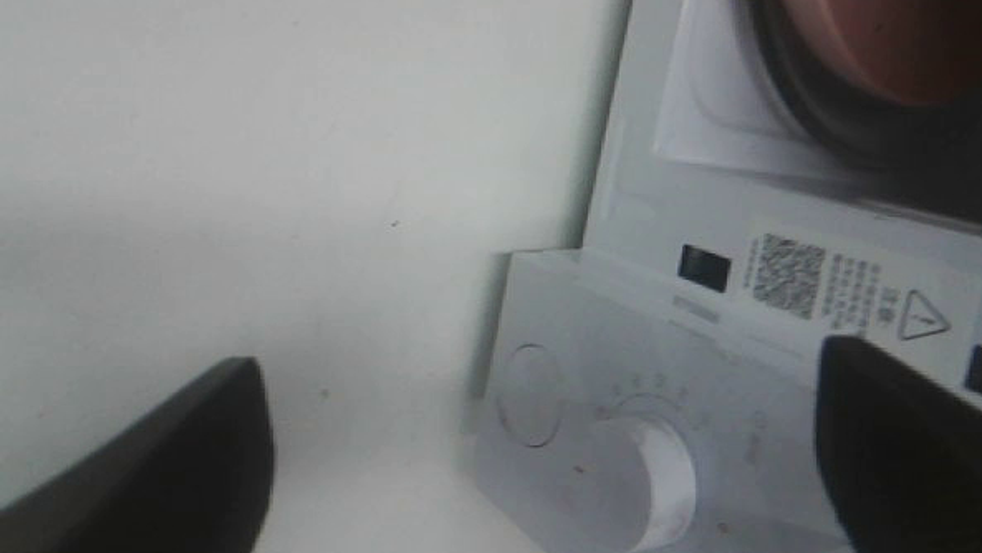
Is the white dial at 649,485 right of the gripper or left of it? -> right
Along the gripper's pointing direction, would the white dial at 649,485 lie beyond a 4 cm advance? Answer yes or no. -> Yes.
